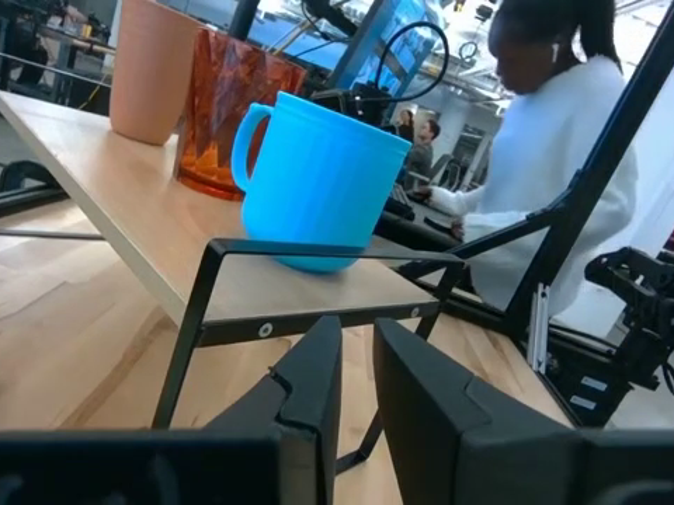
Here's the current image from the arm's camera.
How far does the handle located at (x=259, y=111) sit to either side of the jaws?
Left: 2.0 inches.
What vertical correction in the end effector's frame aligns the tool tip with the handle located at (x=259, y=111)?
Up: 1.7 inches.
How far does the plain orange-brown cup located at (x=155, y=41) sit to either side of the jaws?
Left: 6.2 inches.
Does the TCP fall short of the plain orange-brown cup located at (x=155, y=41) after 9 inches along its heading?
Yes.
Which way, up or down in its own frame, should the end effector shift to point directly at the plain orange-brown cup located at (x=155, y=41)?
Up.
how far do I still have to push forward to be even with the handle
9.0 inches.
